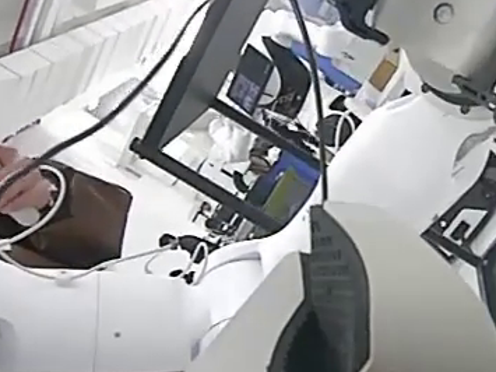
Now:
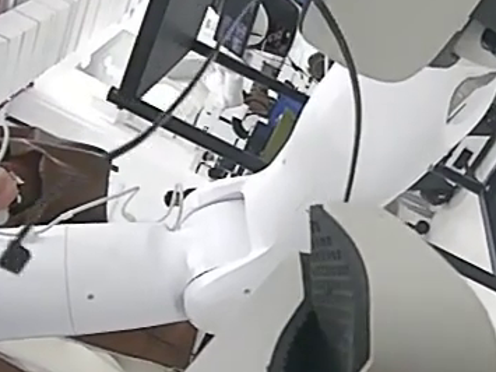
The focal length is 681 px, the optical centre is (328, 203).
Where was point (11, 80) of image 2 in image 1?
[19, 116]
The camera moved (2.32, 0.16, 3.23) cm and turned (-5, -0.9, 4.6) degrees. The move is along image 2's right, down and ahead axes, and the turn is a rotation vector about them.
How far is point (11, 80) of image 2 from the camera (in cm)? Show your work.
Same point in image 1: (19, 116)
Lens distortion: small
Without the rotation = (19, 116) rotated by (5, 0.9, -4.6) degrees = (19, 81)
Disparity in x = 19 - 11 = 8 px, too small to triangulate
Estimated depth: about 489.4 cm
